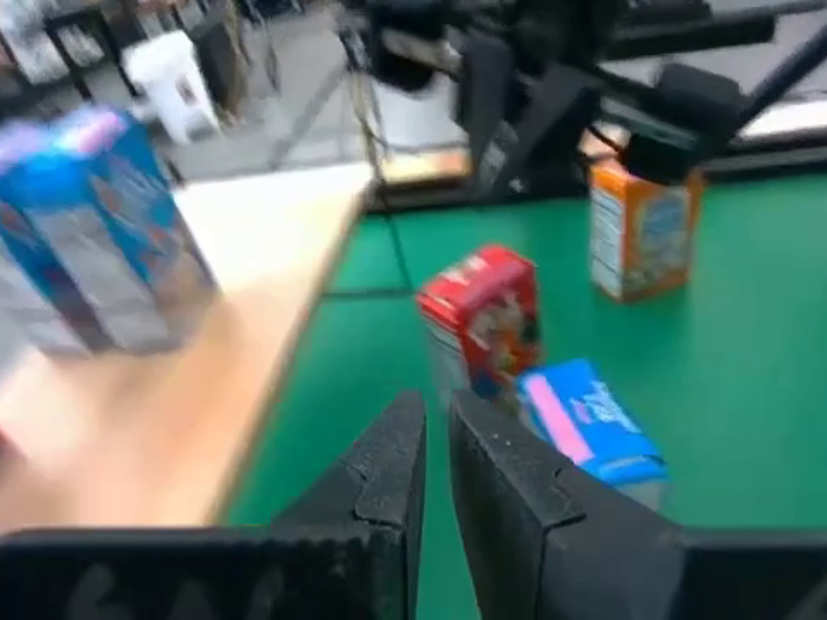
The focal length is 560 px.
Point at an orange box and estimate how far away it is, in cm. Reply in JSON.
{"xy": [643, 212], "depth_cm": 44.3}
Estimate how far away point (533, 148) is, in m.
0.265
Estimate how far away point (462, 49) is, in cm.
27.5
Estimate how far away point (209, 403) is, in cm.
29.5
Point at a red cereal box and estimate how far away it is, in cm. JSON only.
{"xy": [478, 300], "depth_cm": 35.1}
